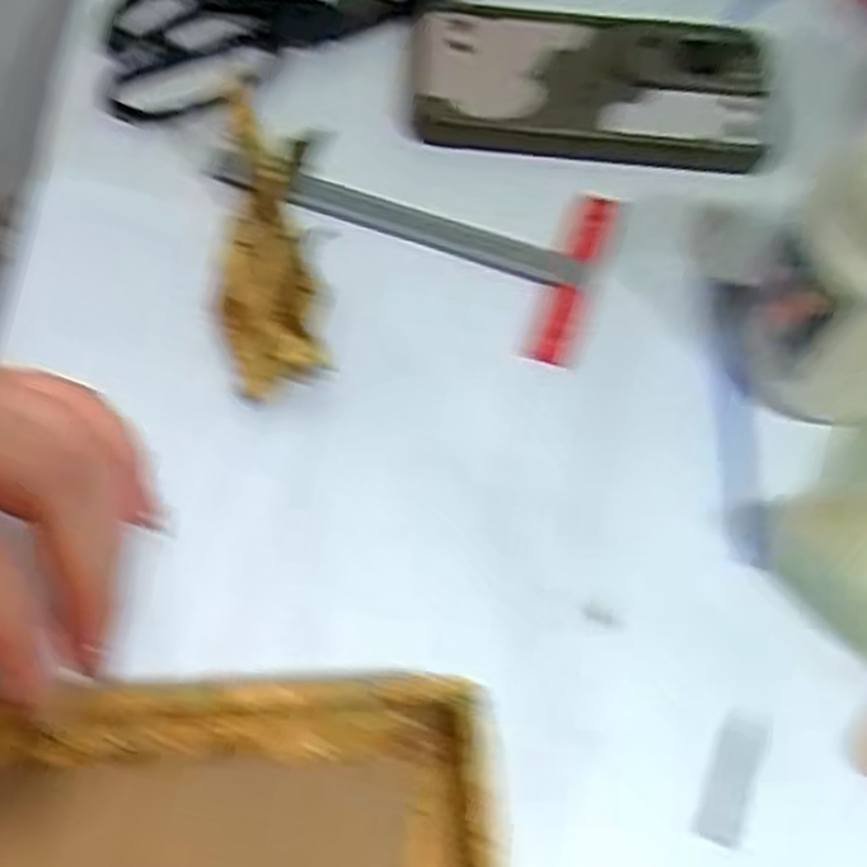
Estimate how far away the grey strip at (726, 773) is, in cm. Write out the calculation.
Edges: (749, 716), (713, 843)
Physical size ≈ 4.3 cm
Size in the image = √((749 − 713)² + (843 − 716)²) = 132 px
Focal length ≈ 900 px
Distance = focal length × physical size ÷ size in the image = 900 × 4.3 ÷ 132 = 29.3 cm
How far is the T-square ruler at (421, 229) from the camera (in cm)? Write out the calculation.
Edges: (211, 173), (619, 219)
Physical size ≈ 17.1 cm
Size in the image = √((619 − 211)² + (219 − 173)²) = 411 px
Distance = focal length × physical size ÷ size in the image = 900 × 17.1 ÷ 411 = 37.4 cm
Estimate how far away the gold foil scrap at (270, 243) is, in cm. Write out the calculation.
Edges: (243, 83), (266, 400)
Physical size ≈ 12.7 cm
Size in the image = √((266 − 243)² + (400 − 83)²) = 318 px
Distance = focal length × physical size ÷ size in the image = 900 × 12.7 ÷ 318 = 35.9 cm
